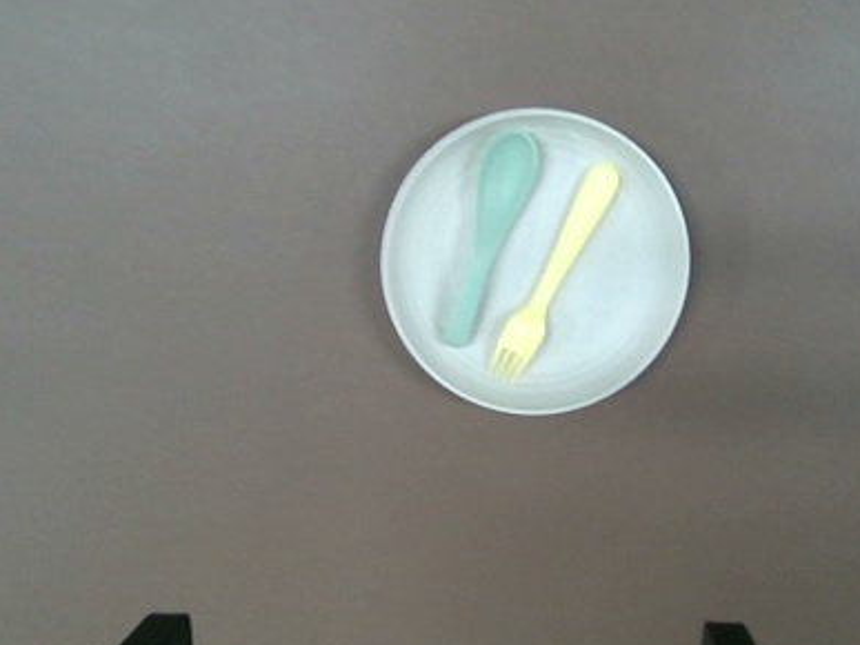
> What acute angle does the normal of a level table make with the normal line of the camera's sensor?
roughly 12 deg
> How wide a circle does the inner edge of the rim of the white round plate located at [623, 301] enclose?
roughly 0.18 meters
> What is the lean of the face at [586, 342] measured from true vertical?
roughly 85 deg
